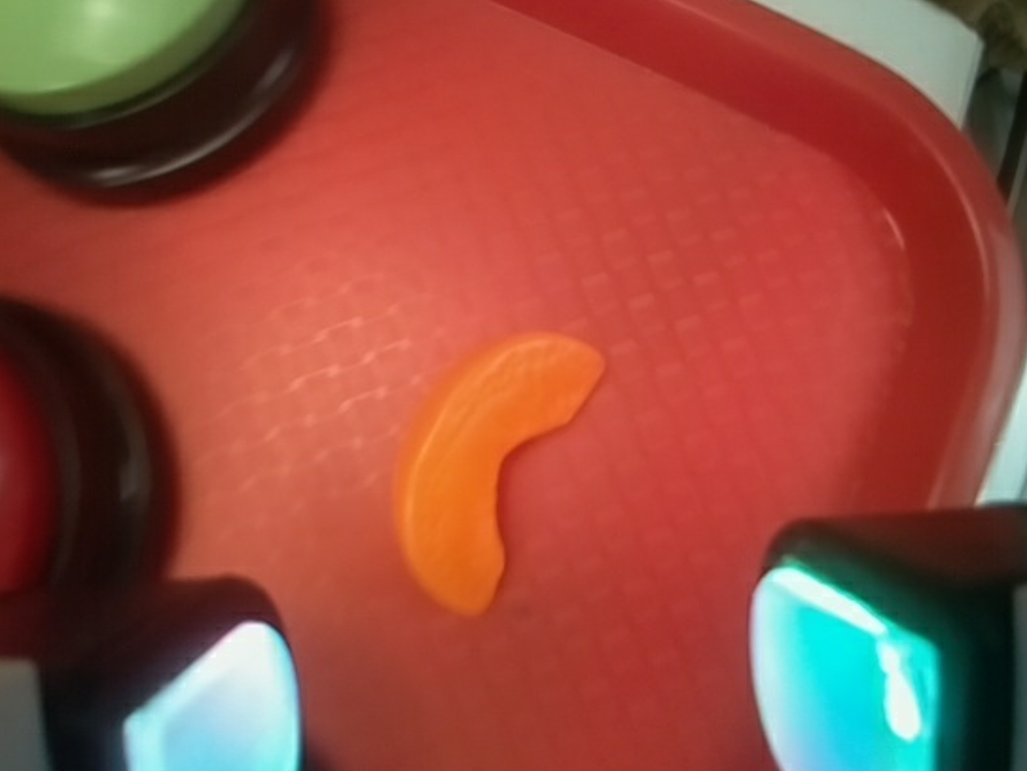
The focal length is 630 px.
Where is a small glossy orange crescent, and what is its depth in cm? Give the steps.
Location: (489, 465)
Endpoints: (418, 582), (541, 332)
Size in the image = √((541 - 418)² + (582 - 332)²) = 279 px
Actual size ≈ 5.5 cm
Depth = focal length × actual size / size in the image = 630 × 5.5 / 279 = 12.4 cm
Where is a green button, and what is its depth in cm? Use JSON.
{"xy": [103, 14], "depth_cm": 11.4}
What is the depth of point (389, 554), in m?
0.135
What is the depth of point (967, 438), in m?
0.130
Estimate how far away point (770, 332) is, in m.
0.146
